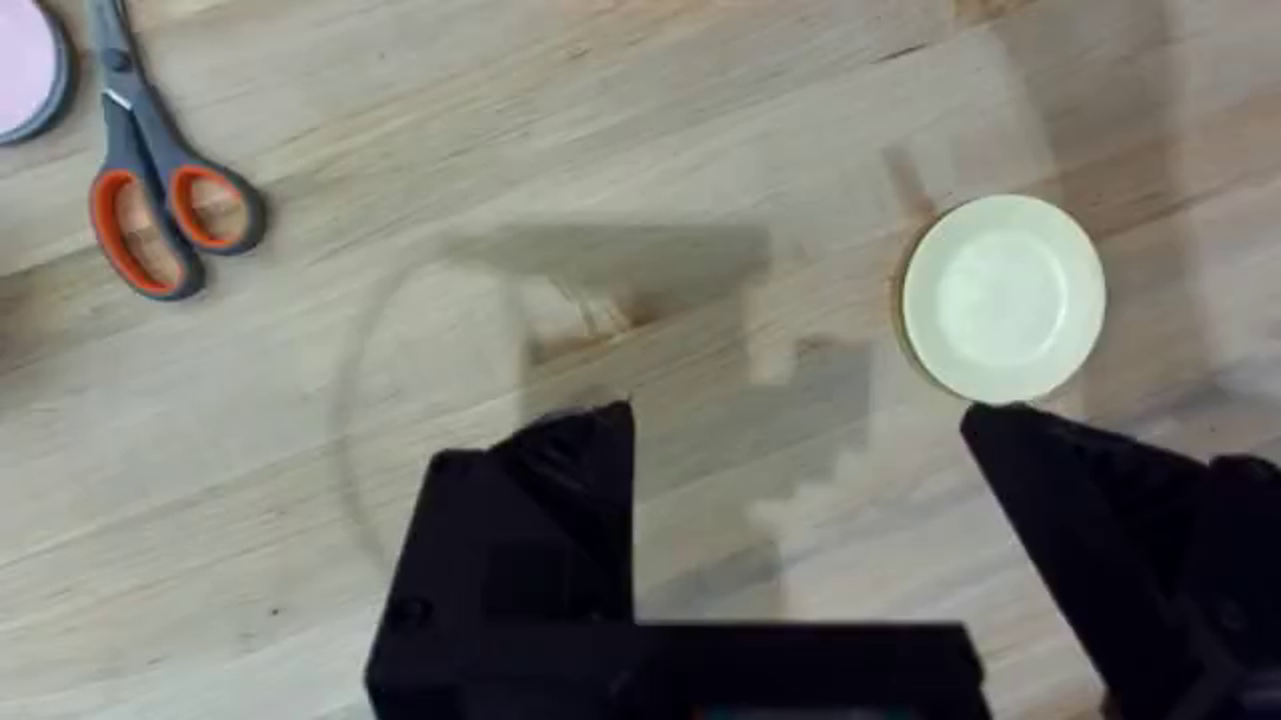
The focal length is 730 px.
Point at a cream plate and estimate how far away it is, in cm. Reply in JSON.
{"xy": [1001, 297], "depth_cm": 40.5}
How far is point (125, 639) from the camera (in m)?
0.390
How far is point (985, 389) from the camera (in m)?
0.406
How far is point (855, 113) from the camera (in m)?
0.398
